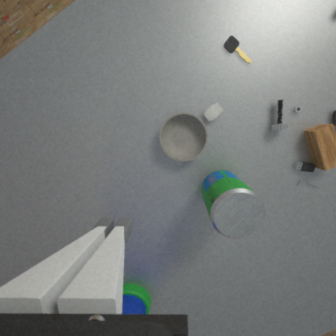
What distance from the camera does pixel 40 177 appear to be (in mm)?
374

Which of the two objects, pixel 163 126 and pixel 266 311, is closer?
pixel 163 126

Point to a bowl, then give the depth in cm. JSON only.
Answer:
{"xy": [183, 136], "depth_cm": 34.2}

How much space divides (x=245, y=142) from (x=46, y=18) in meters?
1.217

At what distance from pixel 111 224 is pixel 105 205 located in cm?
26.8

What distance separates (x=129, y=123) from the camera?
1.131 feet

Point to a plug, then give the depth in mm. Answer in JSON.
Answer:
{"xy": [213, 112], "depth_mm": 326}

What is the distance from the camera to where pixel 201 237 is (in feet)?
1.281

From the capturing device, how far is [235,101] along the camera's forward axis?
1.079 feet

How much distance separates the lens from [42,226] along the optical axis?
398mm

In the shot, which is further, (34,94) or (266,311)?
(266,311)

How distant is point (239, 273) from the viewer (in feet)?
1.333

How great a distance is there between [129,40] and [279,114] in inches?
10.60

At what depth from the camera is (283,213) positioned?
0.372 m

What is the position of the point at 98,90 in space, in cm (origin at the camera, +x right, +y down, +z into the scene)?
(-11.6, -13.1, 33.4)

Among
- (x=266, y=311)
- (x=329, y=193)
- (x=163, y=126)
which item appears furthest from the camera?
(x=266, y=311)

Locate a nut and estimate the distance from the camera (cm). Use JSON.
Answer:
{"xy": [299, 109], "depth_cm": 32.5}

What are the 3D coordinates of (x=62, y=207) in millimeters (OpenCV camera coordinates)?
(-201, 76, 387)

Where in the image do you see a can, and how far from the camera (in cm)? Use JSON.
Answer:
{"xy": [232, 204], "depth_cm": 25.5}

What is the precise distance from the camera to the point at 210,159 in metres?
0.353

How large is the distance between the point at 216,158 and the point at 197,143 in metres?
0.046

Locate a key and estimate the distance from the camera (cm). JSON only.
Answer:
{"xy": [234, 47], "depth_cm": 30.8}

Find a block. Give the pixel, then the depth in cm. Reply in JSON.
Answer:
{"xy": [323, 146], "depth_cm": 31.2}
